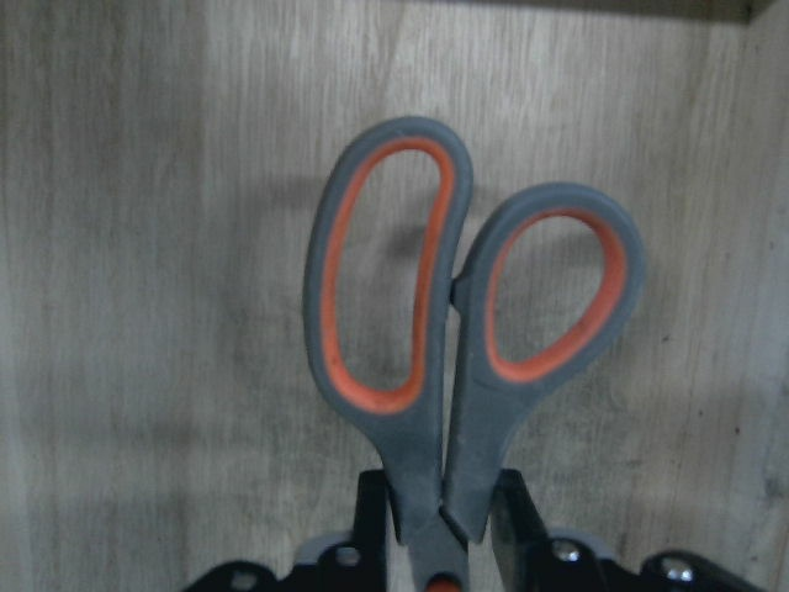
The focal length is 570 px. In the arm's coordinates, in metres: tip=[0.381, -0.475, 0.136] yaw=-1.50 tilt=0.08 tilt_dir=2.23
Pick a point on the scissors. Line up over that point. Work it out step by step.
Scissors: pixel (439, 502)
Going straight down, the gripper lands at: (439, 504)
Gap right in the image ≈ 0.001 m
Gap up in the image ≈ 0.010 m
Image right, in the arm's axes = (cos(yaw), sin(yaw)) = (cos(-1.50), sin(-1.50)) = (0.071, -0.997)
Image up, in the arm's axes = (-sin(yaw), cos(yaw)) = (0.997, 0.071)
Move = gap right · image right + gap up · image up = 0.001 · (0.071, -0.997) + 0.010 · (0.997, 0.071) = (0.010, 0.000) m
Goal = tip + move = (0.381, -0.475) + (0.010, 0.000) = (0.391, -0.475) m
Distance to move = √(0.010² + 0.000²) = 0.010 m
Lined up already (within 0.02 m)? 0.010 < 0.02, so yes
